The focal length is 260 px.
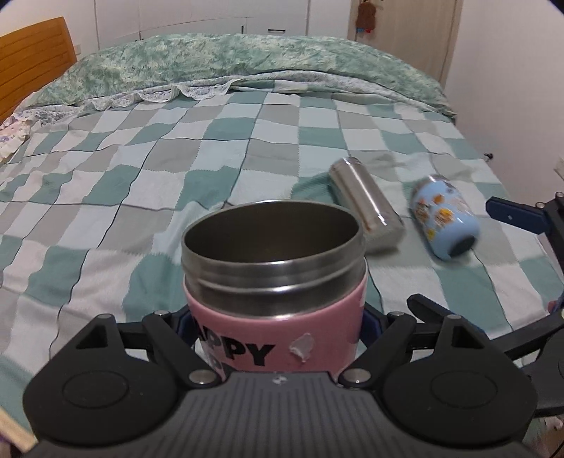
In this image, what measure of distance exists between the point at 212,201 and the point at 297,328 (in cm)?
31.3

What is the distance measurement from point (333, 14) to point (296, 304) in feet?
6.888

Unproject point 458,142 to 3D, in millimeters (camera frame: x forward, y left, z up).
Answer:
(575, -487, 256)

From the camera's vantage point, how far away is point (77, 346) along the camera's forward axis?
6.5cm

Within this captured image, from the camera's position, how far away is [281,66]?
71.8 cm

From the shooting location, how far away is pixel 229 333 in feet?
0.302

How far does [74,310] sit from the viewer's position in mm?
234

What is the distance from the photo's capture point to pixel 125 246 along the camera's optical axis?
1.010 feet

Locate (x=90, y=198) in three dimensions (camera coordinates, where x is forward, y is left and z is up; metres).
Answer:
(0.382, 0.343, 0.066)

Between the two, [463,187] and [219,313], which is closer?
[219,313]

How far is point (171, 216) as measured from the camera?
0.362 meters

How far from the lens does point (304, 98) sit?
0.697 metres

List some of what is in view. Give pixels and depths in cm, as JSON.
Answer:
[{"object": "pink cup", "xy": [279, 310], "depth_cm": 8.7}, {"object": "light blue patterned cup", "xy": [446, 220], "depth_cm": 30.0}, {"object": "rumpled green duvet", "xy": [229, 60], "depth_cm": 72.8}]

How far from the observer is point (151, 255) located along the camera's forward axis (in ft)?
0.954

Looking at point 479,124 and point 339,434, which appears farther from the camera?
point 479,124

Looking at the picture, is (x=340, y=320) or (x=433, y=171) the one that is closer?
(x=340, y=320)

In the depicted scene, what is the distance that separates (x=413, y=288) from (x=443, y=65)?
229.8cm

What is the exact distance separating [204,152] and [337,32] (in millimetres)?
1759
